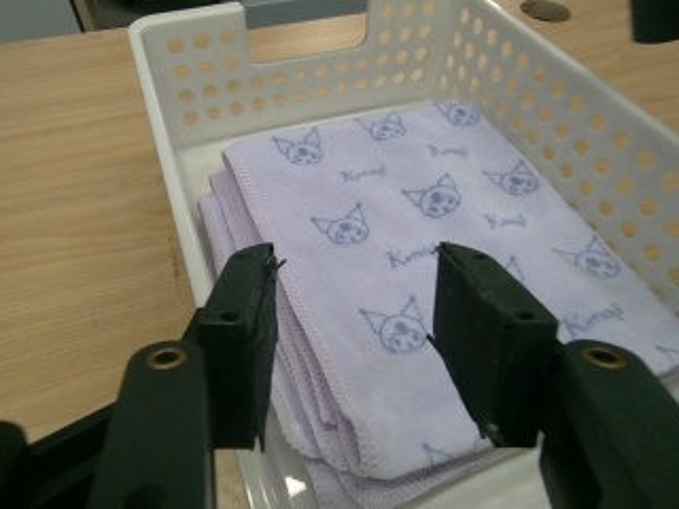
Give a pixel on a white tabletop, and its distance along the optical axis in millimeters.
Not visible
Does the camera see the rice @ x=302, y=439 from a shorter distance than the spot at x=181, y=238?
Not visible
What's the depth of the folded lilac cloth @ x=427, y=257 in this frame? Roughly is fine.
Roughly 226 millimetres
